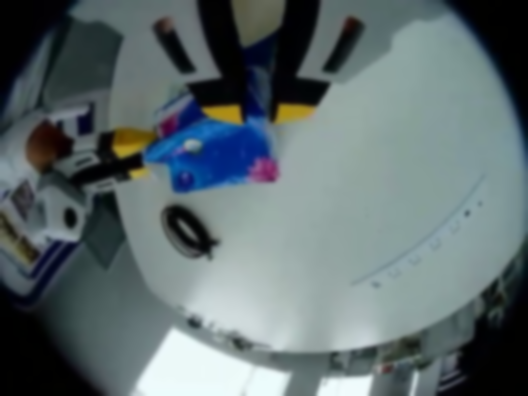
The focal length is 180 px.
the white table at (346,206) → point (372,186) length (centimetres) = 4
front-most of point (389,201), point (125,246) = point (389,201)
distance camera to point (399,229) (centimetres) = 16
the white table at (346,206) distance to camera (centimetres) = 18
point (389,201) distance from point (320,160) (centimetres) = 9
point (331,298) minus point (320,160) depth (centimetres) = 13
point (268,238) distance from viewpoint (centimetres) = 25
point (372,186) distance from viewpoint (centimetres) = 15
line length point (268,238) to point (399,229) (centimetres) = 18
